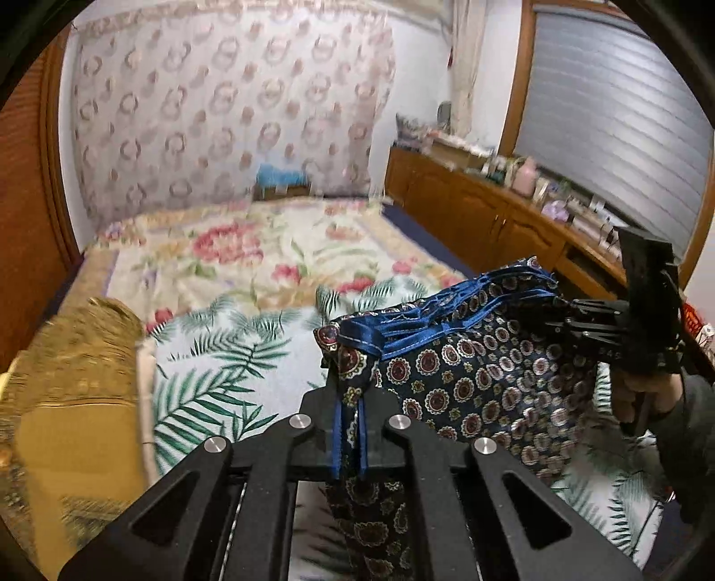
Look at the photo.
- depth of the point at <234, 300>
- 0.642 metres.
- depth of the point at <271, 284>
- 0.715 metres.
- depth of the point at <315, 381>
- 0.214 metres.
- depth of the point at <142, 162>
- 1.190 metres.
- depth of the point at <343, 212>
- 1.171 metres.
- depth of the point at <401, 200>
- 1.943 metres.
